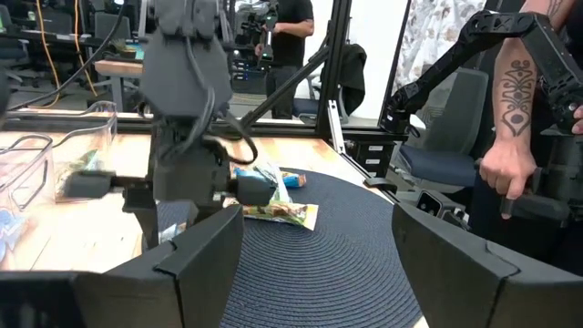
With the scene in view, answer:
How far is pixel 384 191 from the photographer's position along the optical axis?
56.0cm

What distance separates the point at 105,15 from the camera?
2686 millimetres

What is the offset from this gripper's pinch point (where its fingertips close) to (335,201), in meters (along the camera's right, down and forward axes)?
(0.059, 0.039, 0.381)

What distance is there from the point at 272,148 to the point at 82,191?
47.2 cm

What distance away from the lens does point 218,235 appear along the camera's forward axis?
8.0 centimetres

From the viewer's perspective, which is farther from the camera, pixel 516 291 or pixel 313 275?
pixel 313 275

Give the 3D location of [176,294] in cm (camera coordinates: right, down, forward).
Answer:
(-2.3, 2.6, 5.9)

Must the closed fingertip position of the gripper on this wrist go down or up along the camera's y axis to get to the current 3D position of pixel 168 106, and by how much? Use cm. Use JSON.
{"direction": "up", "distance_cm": 6.2}

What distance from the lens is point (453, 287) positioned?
73 millimetres

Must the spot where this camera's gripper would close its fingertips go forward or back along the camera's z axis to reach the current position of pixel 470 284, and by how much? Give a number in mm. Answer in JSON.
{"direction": "back", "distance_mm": 43}

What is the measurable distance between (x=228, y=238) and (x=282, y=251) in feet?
0.929

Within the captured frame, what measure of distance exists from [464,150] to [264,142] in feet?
5.984

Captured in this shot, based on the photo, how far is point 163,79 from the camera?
8.17 inches

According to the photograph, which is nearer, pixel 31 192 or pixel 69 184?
pixel 69 184

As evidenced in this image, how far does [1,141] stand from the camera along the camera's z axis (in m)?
0.564

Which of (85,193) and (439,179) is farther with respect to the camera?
(439,179)

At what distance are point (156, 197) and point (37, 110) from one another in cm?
71.8

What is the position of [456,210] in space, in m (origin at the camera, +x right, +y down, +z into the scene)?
(0.240, 0.065, 0.432)

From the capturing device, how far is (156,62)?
0.673 feet

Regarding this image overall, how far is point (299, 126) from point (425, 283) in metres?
0.770

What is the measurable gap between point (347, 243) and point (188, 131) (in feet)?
0.837

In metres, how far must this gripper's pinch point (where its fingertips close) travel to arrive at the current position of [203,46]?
0.173

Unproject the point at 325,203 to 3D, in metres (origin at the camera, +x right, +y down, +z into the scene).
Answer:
(0.052, 0.060, 0.480)

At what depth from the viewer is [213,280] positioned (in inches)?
3.04

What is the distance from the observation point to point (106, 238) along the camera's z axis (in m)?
0.342

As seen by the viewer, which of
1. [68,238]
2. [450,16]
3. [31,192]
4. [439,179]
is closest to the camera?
[31,192]

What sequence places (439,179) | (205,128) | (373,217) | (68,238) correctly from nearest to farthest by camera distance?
1. (205,128)
2. (68,238)
3. (373,217)
4. (439,179)
